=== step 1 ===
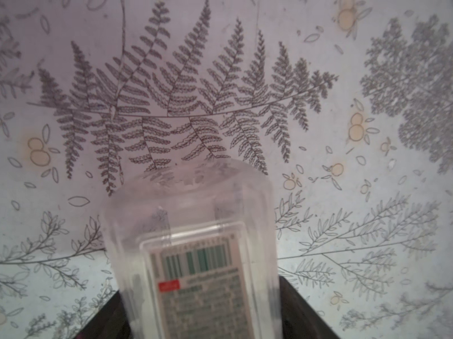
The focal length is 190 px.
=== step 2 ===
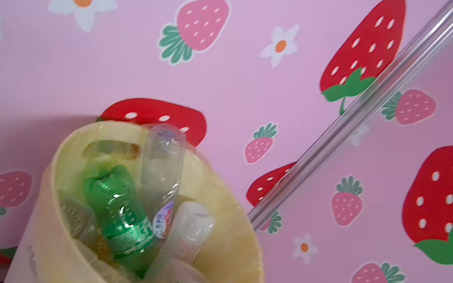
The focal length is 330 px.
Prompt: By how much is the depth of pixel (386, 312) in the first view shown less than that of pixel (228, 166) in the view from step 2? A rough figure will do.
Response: 47 cm

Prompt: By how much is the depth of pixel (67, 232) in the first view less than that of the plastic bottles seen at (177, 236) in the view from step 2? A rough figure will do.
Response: 34 cm

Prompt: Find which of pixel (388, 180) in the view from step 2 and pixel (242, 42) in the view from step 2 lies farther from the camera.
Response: Pixel (388, 180) in the view from step 2

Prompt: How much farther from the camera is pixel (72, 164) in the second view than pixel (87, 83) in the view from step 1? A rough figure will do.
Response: 29 cm

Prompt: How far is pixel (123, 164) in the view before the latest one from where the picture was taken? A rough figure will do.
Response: 10 cm

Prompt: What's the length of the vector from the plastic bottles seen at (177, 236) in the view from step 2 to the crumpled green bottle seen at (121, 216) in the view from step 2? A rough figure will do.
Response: 8 cm

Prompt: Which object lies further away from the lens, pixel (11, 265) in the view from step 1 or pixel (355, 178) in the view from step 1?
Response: Pixel (355, 178) in the view from step 1

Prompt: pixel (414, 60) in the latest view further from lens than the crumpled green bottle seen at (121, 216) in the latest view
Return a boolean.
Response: True

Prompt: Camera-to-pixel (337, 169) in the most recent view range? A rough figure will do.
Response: 72 cm

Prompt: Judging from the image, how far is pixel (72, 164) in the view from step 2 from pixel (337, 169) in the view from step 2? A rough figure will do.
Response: 54 cm

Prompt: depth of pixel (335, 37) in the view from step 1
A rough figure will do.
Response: 12 cm

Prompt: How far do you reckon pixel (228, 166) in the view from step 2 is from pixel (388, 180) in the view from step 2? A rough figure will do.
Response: 31 cm

